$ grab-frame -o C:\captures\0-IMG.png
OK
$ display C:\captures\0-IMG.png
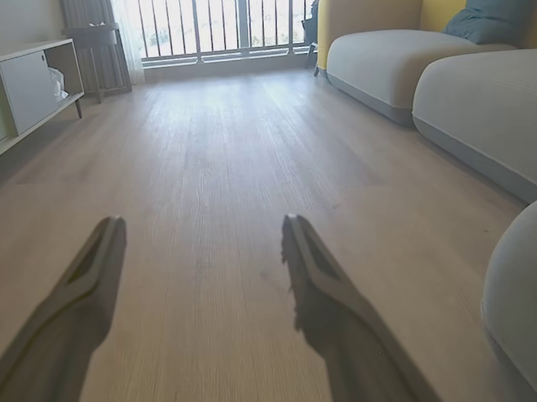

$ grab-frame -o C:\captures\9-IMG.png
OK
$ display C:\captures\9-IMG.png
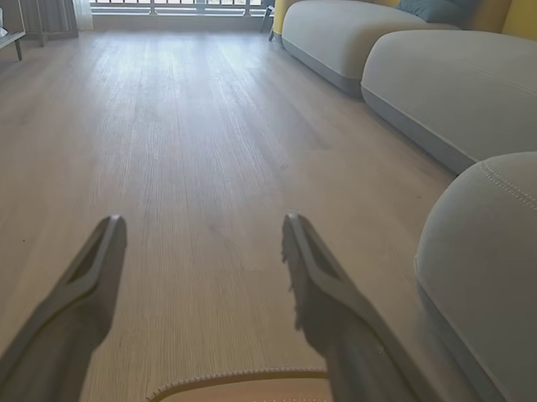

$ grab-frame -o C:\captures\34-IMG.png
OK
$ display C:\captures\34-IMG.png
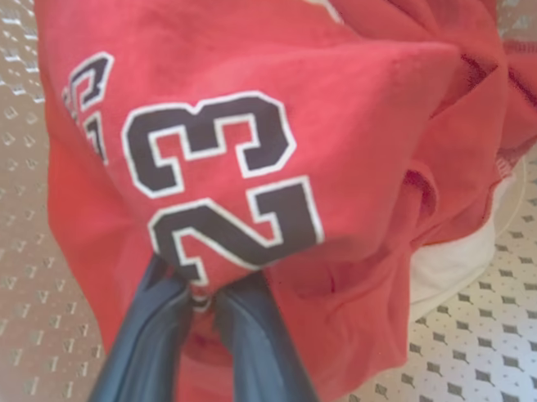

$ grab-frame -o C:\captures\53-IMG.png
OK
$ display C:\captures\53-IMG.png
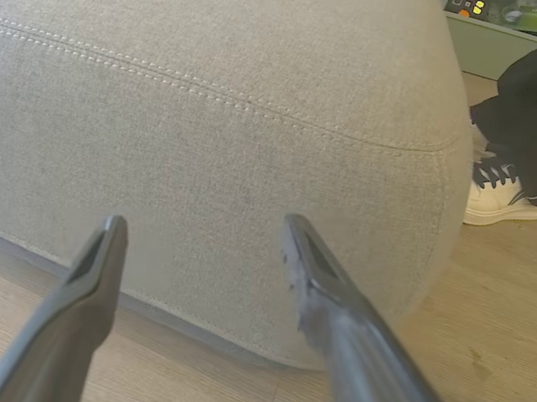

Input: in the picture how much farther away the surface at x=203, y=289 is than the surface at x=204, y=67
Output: 0.07 m
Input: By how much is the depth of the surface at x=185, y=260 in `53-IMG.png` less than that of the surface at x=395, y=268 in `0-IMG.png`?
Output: 0.67 m
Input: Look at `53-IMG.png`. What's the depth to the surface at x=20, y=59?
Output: 0.28 m
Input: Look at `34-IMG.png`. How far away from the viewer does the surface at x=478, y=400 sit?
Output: 0.17 m
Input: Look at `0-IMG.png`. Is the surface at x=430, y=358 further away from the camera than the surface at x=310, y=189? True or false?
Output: false
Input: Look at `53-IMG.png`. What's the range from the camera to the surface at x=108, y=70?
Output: 0.27 m
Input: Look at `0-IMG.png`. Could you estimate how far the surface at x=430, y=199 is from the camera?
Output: 1.28 m
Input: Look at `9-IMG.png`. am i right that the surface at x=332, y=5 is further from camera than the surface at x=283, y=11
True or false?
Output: false
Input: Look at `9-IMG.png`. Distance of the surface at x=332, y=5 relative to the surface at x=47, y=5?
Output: 1.89 m
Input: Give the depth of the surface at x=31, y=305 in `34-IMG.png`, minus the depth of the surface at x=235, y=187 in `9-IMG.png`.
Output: -0.97 m
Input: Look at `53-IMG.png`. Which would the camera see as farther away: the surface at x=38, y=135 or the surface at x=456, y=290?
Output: the surface at x=456, y=290
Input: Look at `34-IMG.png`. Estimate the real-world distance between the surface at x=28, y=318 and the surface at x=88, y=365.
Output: 0.04 m
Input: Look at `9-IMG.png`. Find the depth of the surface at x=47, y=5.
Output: 2.49 m
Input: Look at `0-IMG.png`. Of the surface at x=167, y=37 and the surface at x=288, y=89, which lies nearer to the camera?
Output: the surface at x=288, y=89
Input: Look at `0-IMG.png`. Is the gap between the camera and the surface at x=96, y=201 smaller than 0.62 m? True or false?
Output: false
